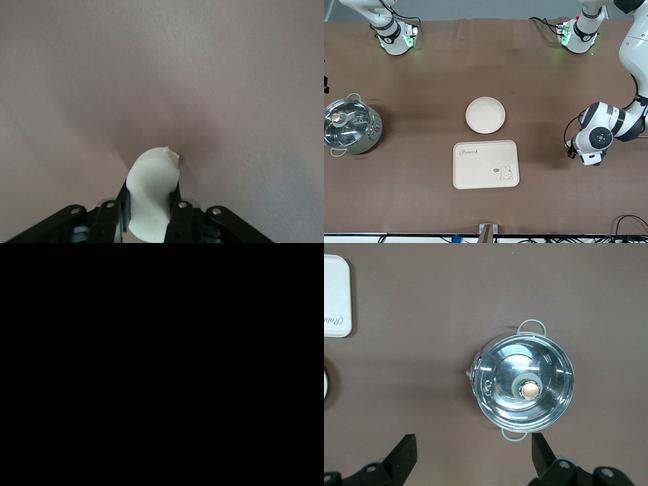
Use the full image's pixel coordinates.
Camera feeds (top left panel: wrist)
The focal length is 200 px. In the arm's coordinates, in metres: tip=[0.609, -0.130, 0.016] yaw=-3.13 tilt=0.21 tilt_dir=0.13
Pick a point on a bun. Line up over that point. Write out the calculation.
Bun: pixel (152, 195)
Going straight down, the gripper lands at: (151, 197)
Gap right in the picture ≈ 0.009 m
Gap up in the picture ≈ 0.017 m
Picture right, in the arm's axes = (cos(yaw), sin(yaw)) = (cos(-3.13), sin(-3.13)) = (-1.000, -0.012)
Picture up, in the arm's axes = (-sin(yaw), cos(yaw)) = (0.012, -1.000)
Move = gap right × picture right + gap up × picture up = 0.009 × (-1.000, -0.012) + 0.017 × (0.012, -1.000) = (-0.009, -0.017) m
Target = tip + move = (0.609, -0.130) + (-0.009, -0.017) = (0.600, -0.147) m
Length of the move = √((-0.009)² + (-0.017)²) = 0.019 m
Lined up before moving (within 0.02 m)? 0.019 < 0.02, so yes
